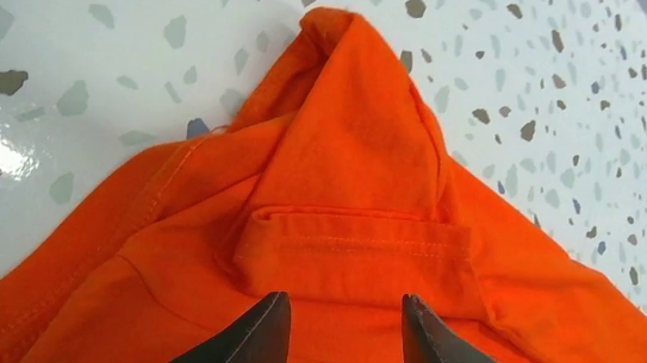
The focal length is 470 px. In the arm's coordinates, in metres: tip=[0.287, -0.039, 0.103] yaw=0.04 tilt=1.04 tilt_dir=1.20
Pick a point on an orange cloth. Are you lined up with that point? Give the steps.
Orange cloth: pixel (331, 199)
Where the gripper would land if lowered vertically: (248, 289)
Offset right in the picture ~ 0.041 m
Offset up in the picture ~ 0.044 m
Picture right, in the arm's axes = (cos(yaw), sin(yaw)) = (cos(0.04), sin(0.04)) = (0.999, 0.040)
Picture up, in the arm's axes = (-sin(yaw), cos(yaw)) = (-0.040, 0.999)
Move = offset right * picture right + offset up * picture up = 0.041 * (0.999, 0.040) + 0.044 * (-0.040, 0.999) = (0.039, 0.046) m
Goal = tip + move = (0.287, -0.039) + (0.039, 0.046) = (0.326, 0.007) m
Length of the move = sqrt(0.039**2 + 0.046**2) = 0.060 m
Lined up (within 0.02 m)? 0.060 >= 0.02, so no
